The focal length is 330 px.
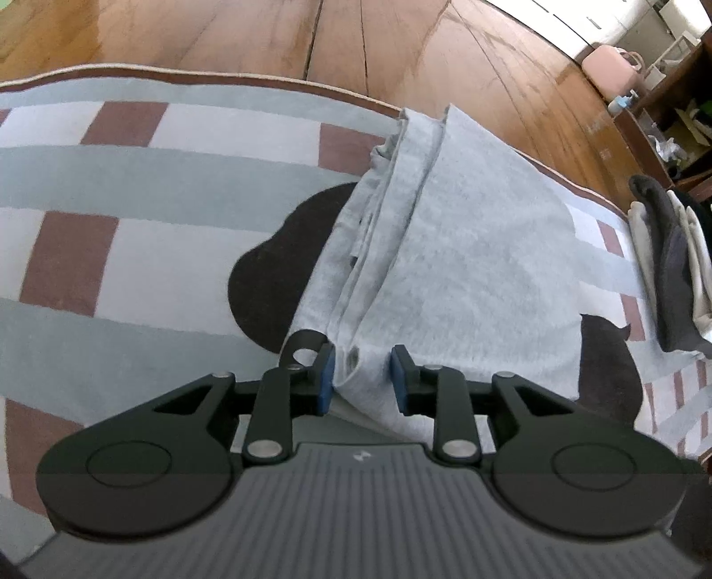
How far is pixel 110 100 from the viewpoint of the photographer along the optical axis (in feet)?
0.64

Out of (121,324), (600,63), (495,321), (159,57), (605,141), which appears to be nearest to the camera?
(121,324)

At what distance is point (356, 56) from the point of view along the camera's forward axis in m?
0.34

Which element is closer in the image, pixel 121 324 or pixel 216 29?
pixel 121 324

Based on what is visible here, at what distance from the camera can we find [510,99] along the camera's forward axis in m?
0.46

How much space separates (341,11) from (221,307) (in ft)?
1.60

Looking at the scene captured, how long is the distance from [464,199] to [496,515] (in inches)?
7.92

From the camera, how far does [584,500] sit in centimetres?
4.0

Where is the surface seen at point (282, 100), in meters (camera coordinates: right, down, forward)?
(-0.069, -0.152, 0.250)

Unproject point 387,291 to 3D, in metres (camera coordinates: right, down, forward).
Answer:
(0.014, 0.008, 0.174)

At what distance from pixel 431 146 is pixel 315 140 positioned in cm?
9.1

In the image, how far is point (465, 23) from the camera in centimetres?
58.3

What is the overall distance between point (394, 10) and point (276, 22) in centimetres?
27.6

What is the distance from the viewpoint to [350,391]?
0.15m

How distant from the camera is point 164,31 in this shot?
0.26 m

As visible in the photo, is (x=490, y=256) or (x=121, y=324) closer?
(x=121, y=324)

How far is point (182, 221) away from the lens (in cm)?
18.2

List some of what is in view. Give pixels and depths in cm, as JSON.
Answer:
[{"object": "wooden floor", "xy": [378, 45], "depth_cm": 37.5}, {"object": "folded grey garment", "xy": [467, 250], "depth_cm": 20.3}, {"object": "checked rug", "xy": [156, 178], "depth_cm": 18.4}]
